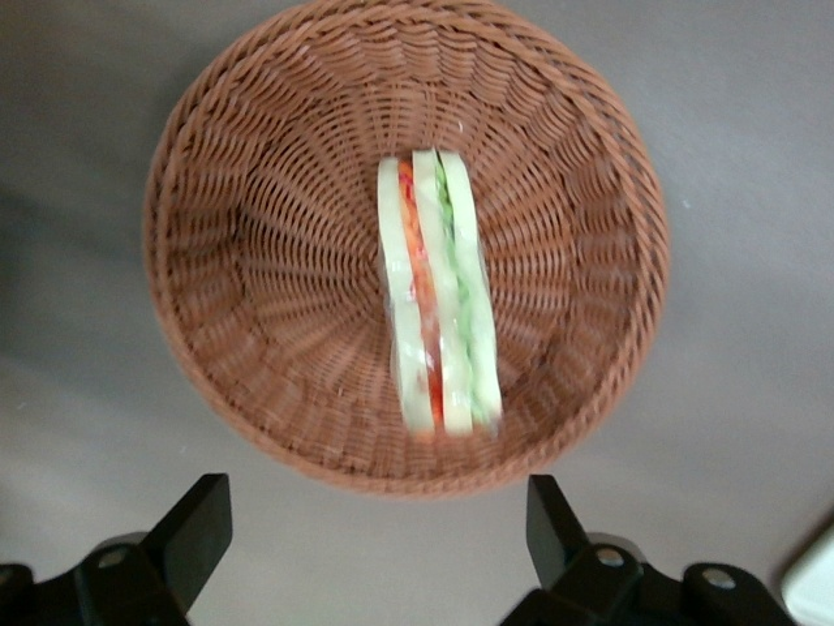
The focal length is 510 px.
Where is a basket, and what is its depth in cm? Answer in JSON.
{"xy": [261, 261], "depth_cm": 33.1}
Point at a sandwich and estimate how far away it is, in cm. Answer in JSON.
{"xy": [435, 300], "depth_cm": 24.5}
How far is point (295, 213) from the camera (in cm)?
31.6
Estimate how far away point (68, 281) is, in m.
0.36
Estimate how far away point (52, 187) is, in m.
0.34
